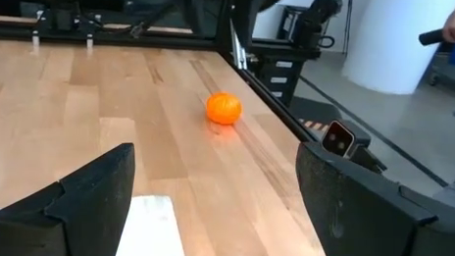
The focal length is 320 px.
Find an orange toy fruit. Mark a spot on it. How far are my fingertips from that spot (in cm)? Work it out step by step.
Where the fingertips would meet: pixel (213, 159), depth: about 11.0 cm
Orange toy fruit: pixel (224, 109), depth: about 45.9 cm
Ahead = object depth - fingertip depth = 45.9 - 11.0 = 34.9 cm
Right of the fingertips: about 4.7 cm
Down from the fingertips: about -1.2 cm
Straight-line distance = sqrt(ahead^2 + right^2 + down^2) = sqrt(34.9^2 + 4.7^2 + (-1.2)^2) = 35.2 cm
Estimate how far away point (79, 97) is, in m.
0.482
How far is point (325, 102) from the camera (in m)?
2.958
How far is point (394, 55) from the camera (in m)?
3.102
